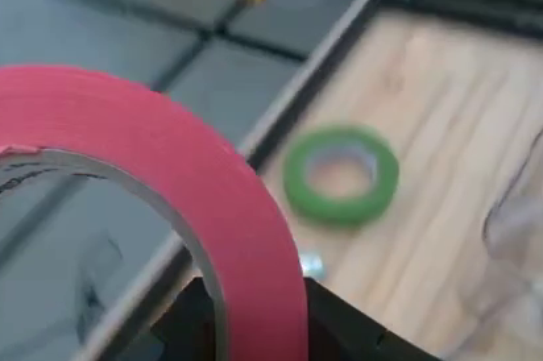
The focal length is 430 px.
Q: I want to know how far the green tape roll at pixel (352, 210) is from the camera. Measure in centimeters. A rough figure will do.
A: about 43 cm
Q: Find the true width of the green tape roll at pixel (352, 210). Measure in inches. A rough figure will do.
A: about 5 in
